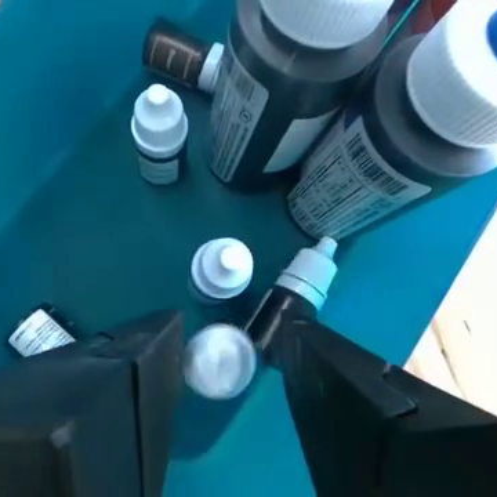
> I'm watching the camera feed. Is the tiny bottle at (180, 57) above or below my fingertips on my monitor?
In the image, the tiny bottle at (180, 57) is above the fingertips.
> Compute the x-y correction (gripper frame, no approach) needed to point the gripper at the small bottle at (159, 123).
It's 0.021 m to the left and 0.044 m up in the gripper's frame.
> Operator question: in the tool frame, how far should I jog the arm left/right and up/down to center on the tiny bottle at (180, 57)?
The in-plane displacement from the gripper axis to the tiny bottle at (180, 57) amounts to 0.016 m to the left and 0.064 m up.
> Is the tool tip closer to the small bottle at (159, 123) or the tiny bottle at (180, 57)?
Should be the small bottle.
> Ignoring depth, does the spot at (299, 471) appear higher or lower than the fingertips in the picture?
In the picture, the spot at (299, 471) appears lower than the fingertips.
